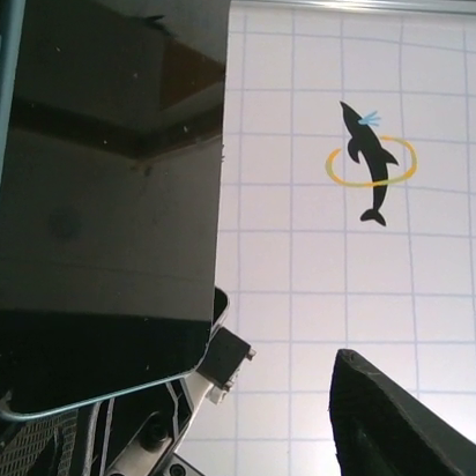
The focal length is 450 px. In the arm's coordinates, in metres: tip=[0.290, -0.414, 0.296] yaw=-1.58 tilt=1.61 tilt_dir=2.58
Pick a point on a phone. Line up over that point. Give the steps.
Phone: pixel (80, 287)
Where the gripper would land: (139, 375)
Error right in the image ~ 0.024 m (measured parallel to the ground, though from here the point appears left of the landing spot)
Error up in the image ~ -0.010 m (measured parallel to the ground, though from here the point appears above the landing spot)
Image right, in the arm's axes = (cos(yaw), sin(yaw)) = (cos(-1.58), sin(-1.58)) = (-0.009, -1.000)
Image up, in the arm's axes = (-sin(yaw), cos(yaw)) = (1.000, -0.009)
Move = error right * image right + error up * image up = 0.024 * (-0.009, -1.000) + (-0.010) * (1.000, -0.009) = (-0.010, -0.024) m
New position = tip + move = (0.290, -0.414) + (-0.010, -0.024) = (0.280, -0.438) m
Distance to move = sqrt((-0.010)**2 + (-0.024)**2) = 0.026 m
Lined up already (within 0.02 m)? 0.026 >= 0.02, so no
